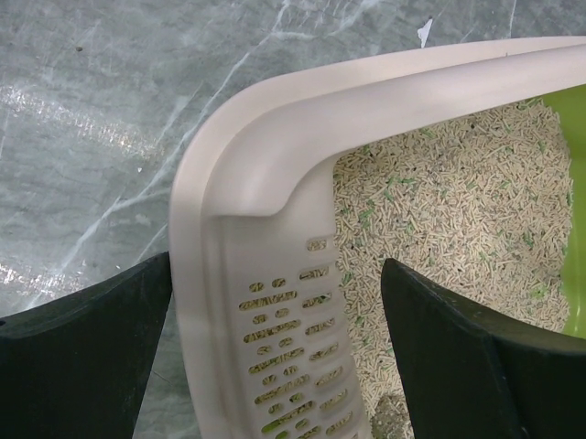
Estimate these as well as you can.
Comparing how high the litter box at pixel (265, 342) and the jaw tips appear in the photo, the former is lower.
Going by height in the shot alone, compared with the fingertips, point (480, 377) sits lower.
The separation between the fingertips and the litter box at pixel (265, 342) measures 1.2 in.
